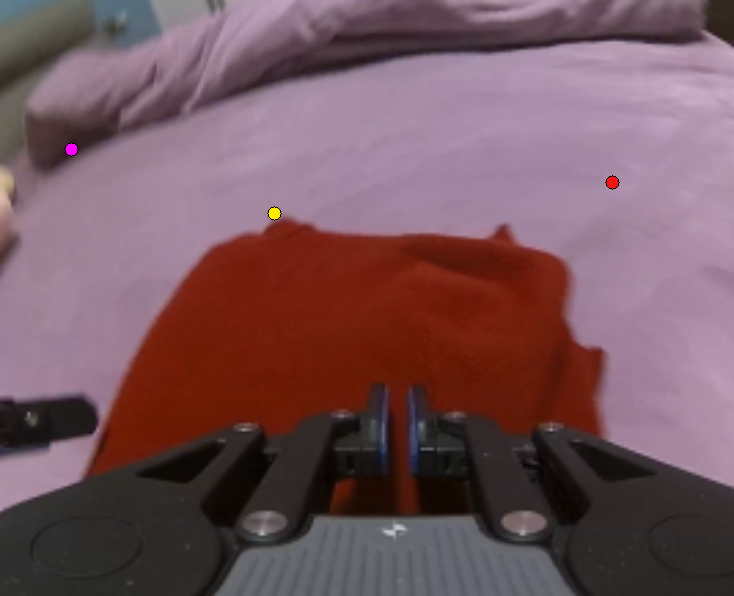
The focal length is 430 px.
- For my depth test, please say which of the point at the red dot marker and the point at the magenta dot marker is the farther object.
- The point at the magenta dot marker
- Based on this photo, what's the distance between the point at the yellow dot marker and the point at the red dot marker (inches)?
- Approx. 11.7 inches
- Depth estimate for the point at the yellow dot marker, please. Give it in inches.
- Approx. 15.5 inches
